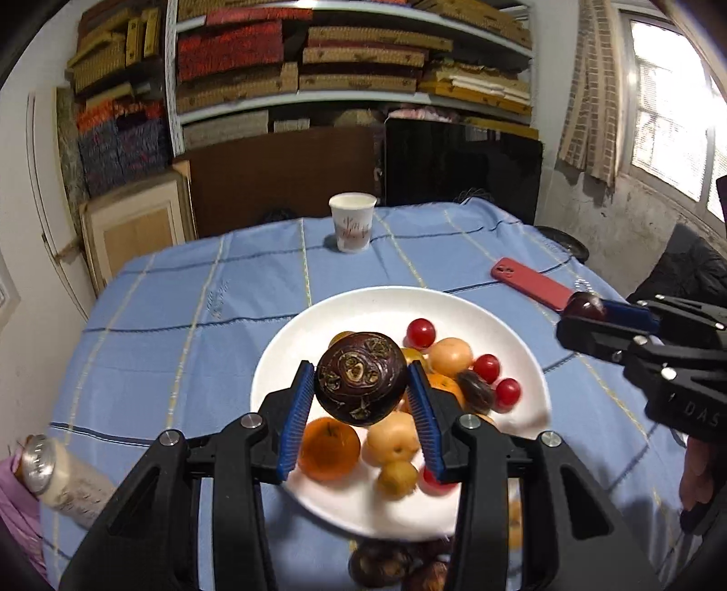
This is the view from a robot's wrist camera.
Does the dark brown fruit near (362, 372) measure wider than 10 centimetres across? No
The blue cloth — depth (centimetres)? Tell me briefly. About 28.6 centimetres.
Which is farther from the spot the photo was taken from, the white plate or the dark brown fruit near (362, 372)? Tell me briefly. Probably the white plate.
